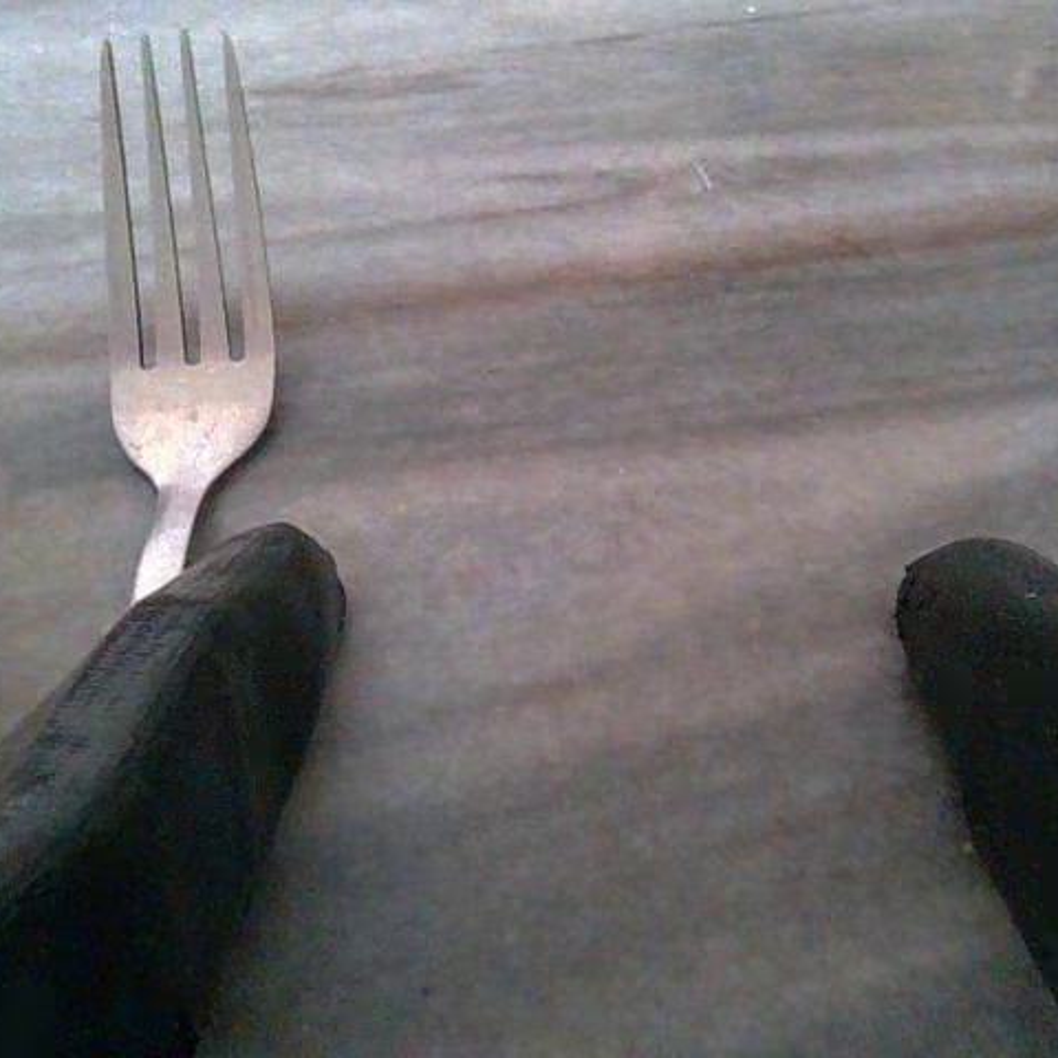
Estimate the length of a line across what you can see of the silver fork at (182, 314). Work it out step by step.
Physical span ≈ 2.3 cm
Opposite edges: (110, 317), (271, 312)
Apparent span = sqrt((271 - 110)^2 + (317 - 312)^2) = 161 px
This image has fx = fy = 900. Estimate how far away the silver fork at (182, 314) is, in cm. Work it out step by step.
Depth = focal length * physical span / apparent span = 900 * 2.3 / 161 = 12.9 cm
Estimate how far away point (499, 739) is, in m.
0.091
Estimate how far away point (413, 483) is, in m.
0.112
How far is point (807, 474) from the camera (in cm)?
11.3
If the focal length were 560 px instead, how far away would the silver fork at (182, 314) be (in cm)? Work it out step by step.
Depth = focal length * physical span / apparent span = 560 * 2.3 / 161 = 8.0 cm
